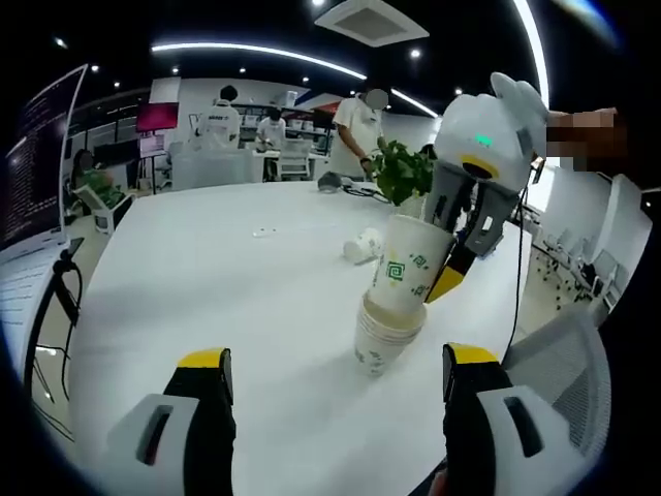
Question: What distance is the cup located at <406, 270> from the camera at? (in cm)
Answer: Roughly 18.3 cm.

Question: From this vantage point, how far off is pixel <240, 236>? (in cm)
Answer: Roughly 52.8 cm.

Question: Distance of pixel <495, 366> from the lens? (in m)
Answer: Roughly 0.065 m.

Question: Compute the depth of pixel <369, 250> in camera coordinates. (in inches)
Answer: Roughly 18.8 in.

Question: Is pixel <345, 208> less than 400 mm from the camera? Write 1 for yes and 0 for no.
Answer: 0

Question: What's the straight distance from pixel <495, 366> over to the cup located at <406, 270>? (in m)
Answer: Roughly 0.122 m.

